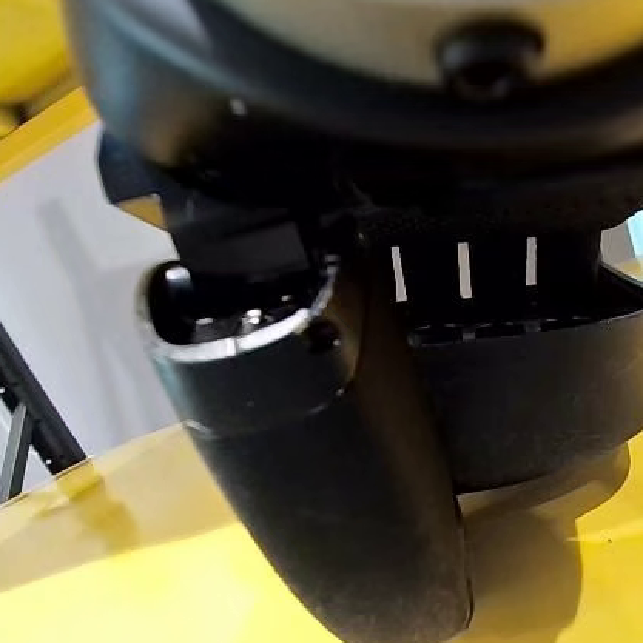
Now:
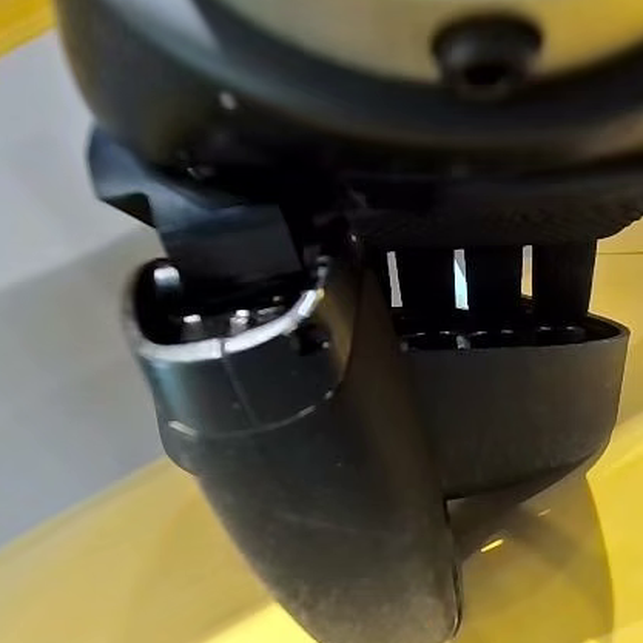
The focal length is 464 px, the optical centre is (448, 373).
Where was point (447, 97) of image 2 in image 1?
on the gripper
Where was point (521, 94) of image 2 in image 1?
on the gripper
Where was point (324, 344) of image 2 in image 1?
on the gripper
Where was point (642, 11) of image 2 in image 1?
on the gripper
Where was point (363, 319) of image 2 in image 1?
on the gripper
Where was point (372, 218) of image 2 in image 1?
on the gripper
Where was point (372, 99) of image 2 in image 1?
on the gripper
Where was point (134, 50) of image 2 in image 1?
on the gripper
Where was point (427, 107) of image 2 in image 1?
on the gripper
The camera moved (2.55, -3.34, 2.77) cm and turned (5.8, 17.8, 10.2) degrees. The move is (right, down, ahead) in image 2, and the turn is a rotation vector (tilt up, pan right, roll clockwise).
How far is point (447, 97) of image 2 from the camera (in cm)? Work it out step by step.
Same point in image 1: it moves with the camera, so can't triangulate
Depth by eye ≈ 4.5 cm
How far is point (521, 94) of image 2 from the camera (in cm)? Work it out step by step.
Same point in image 1: it moves with the camera, so can't triangulate
Depth by eye ≈ 4.6 cm
